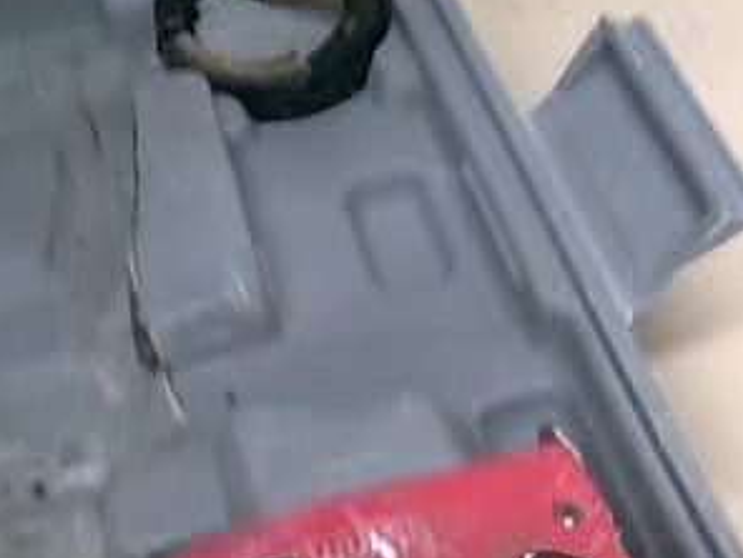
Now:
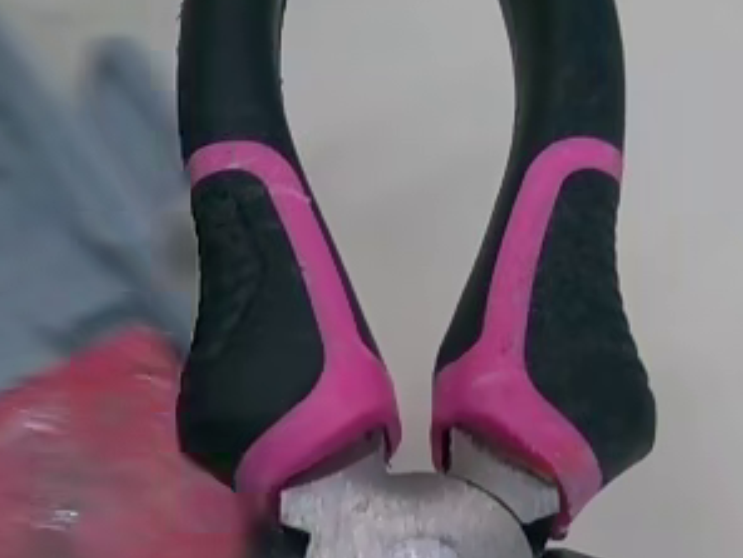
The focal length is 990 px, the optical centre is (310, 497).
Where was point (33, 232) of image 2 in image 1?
[447, 274]
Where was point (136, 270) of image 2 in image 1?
[582, 352]
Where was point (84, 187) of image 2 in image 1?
[527, 223]
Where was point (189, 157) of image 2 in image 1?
moved
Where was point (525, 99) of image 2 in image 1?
out of view
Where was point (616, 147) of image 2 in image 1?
out of view
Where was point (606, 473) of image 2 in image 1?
out of view
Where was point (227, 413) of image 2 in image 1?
moved
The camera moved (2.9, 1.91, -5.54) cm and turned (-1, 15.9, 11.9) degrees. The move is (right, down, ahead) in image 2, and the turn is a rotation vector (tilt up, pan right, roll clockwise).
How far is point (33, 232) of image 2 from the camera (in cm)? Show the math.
Same point in image 1: (447, 274)
Lens distortion: small
Without the rotation = (447, 274) rotated by (1, -15.9, -11.9) degrees = (121, 259)
Shift in x = 121 - 33 = 88 px
Pixels from centre = 121 - 310 = -189 px
Depth = (focal length × move right - pixels from centre × move ahead) / shift = (990 × 2.9 - (-189) × (-5.54)) / 88 = (2871 - 1047.06) / 88 = 1823.94 / 88 = 20.7 cm
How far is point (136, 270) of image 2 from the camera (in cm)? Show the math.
Same point in image 1: (582, 352)
Lens distortion: small
Without the rotation = (582, 352) rotated by (1, -15.9, -11.9) degrees = (267, 316)
Shift in x = 267 - 136 = 131 px
Pixels from centre = 267 - 310 = -43 px
Depth = (focal length × move right - pixels from centre × move ahead) / shift = (990 × 2.9 - (-43) × (-5.54)) / 131 = (2871 - 238.22) / 131 = 2632.78 / 131 = 20.1 cm
